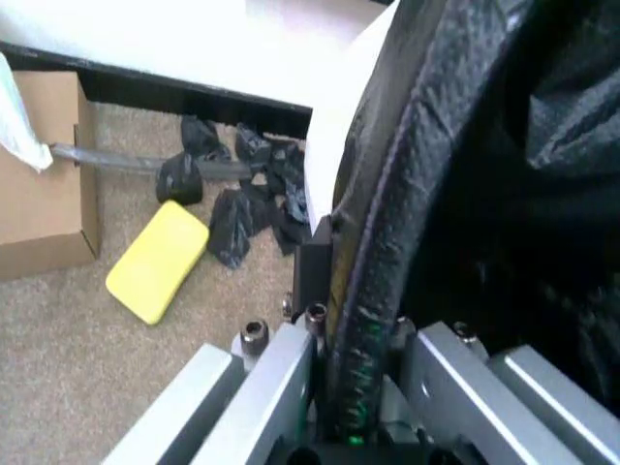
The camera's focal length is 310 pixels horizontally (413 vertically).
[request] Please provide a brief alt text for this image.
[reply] A gripper's view of black plastic, a yellow block and a cardboard box on a speckled floor.
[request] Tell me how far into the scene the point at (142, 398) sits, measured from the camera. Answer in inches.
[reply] 13.8
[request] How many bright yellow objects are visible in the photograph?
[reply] One yellow object.
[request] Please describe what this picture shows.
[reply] The picture shows metallic gripper parts in front of shiny black plastic, with a yellow rounded block, a cardboard box and crumpled black plastic on a beige, speckled floor.
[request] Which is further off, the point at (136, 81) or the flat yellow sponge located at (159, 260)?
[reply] point at (136, 81)
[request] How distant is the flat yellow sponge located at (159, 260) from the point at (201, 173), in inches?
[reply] 4.6
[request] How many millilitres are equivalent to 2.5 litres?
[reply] An amount of 2.5 litres is equivalent to 2,500 millilitres.
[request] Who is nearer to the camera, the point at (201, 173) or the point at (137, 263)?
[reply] point at (137, 263)
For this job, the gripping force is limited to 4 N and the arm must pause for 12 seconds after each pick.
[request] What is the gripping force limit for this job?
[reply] The gripping force is limited to 4 N.
